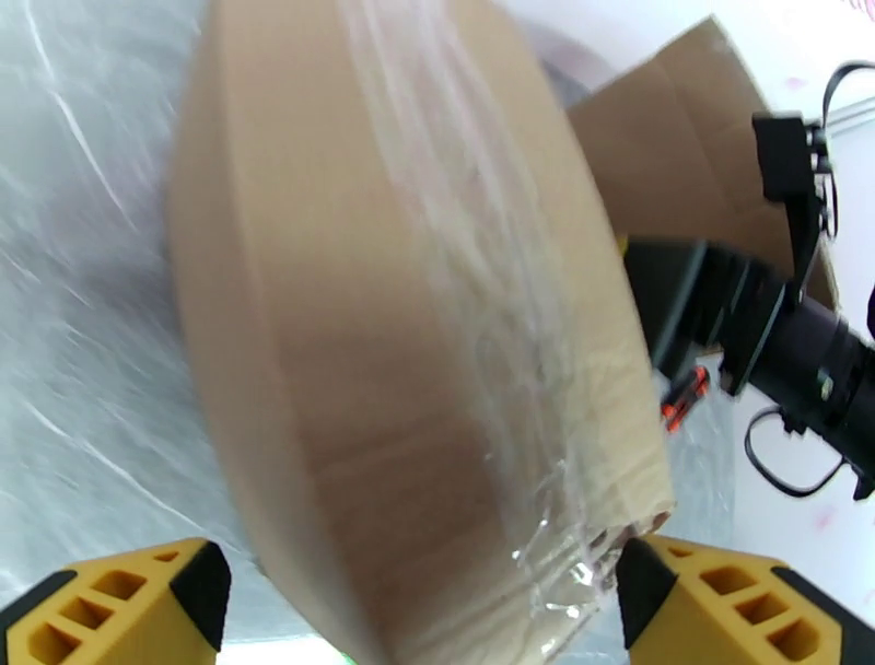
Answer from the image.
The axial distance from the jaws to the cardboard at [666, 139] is 10 in.
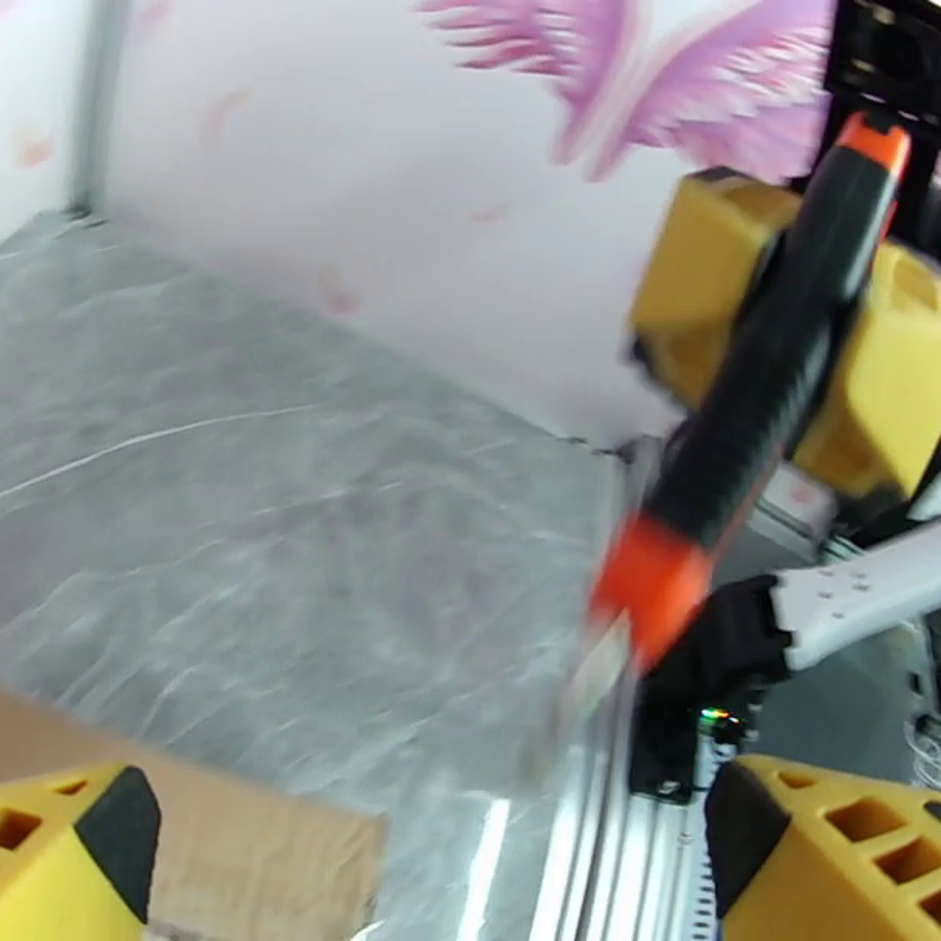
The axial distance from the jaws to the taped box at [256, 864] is 2 in.
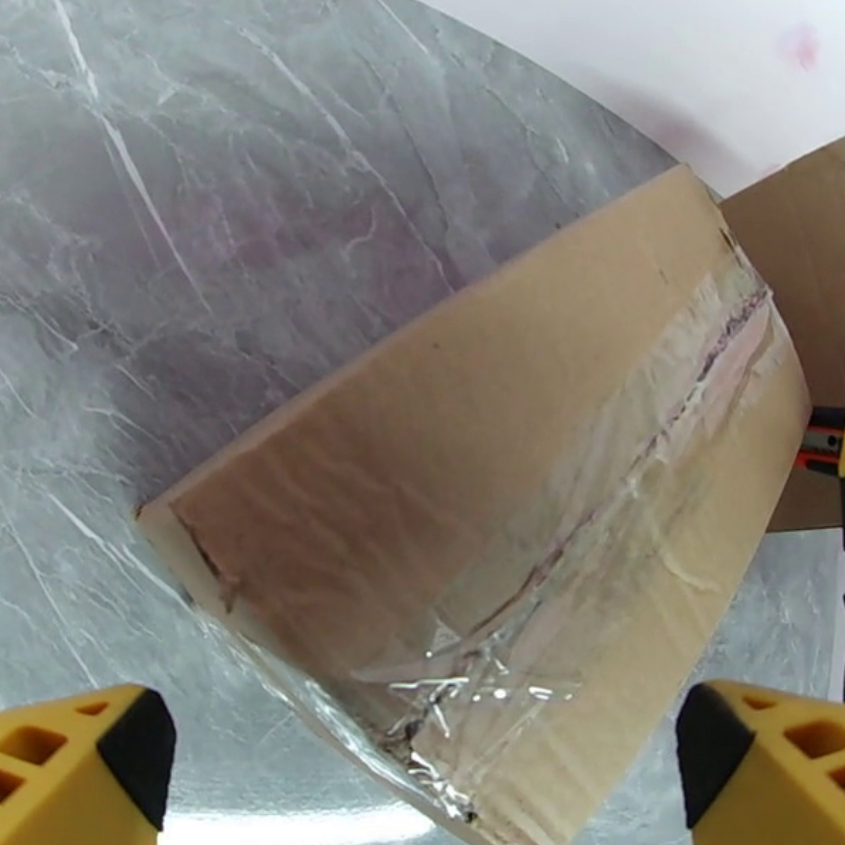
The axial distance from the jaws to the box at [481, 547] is 2 in.
